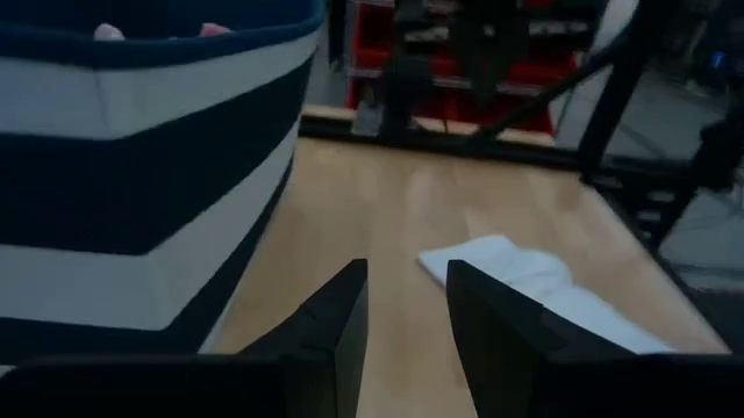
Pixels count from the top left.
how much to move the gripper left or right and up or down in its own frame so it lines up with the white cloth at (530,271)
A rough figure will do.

The gripper should go 16 centimeters to the right and 15 centimeters down.

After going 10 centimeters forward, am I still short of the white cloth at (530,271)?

yep

